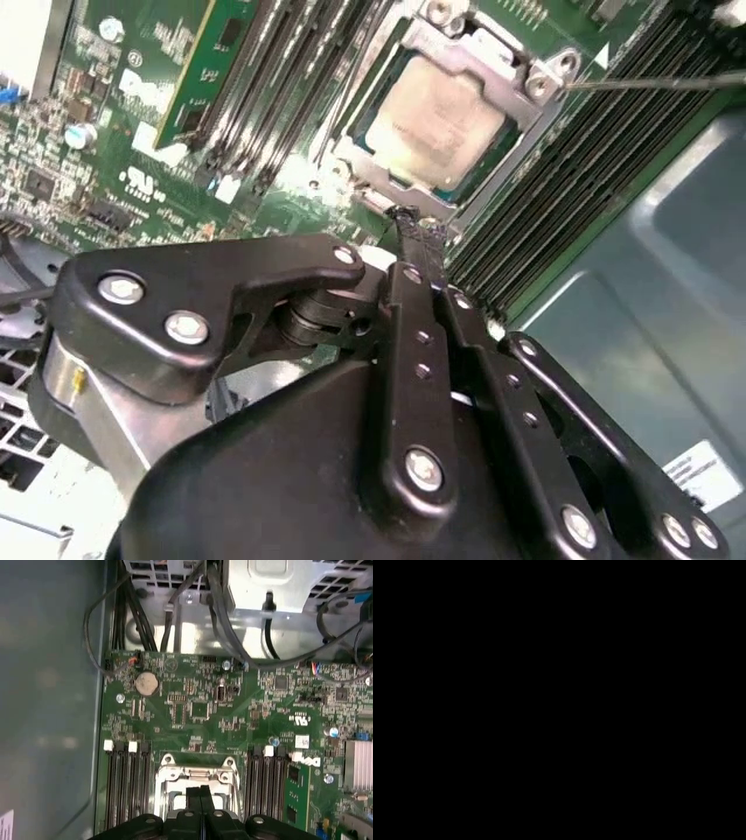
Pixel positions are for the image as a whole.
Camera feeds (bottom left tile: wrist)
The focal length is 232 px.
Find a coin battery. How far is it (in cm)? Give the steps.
Pixel: (146, 683)
Edge pixels: (138, 675), (154, 691)
Span in pixels = √((154 - 138)² + (691 - 675)²) = 23 px
Real span ≈ 2.0 cm
Distance from the camera = focal length × real span / span in pixels = 232 × 2.0 / 23 = 20.2 cm
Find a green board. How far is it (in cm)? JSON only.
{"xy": [192, 682], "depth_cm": 21.1}
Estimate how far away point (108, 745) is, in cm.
19.0
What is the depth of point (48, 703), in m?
0.130
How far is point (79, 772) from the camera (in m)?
0.176
